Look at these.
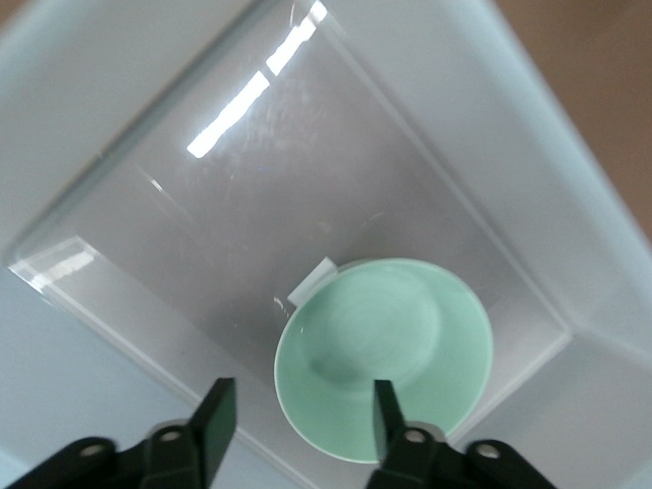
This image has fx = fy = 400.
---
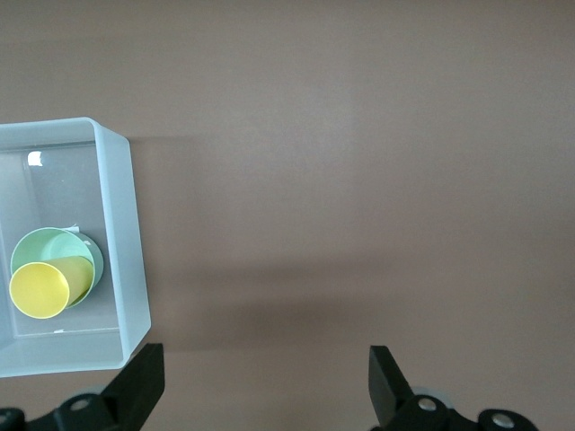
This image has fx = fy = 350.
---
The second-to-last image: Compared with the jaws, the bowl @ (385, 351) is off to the right.
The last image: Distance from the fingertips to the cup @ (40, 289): four hundred ten millimetres.
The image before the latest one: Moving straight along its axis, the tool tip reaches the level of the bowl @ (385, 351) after ninety-seven millimetres.
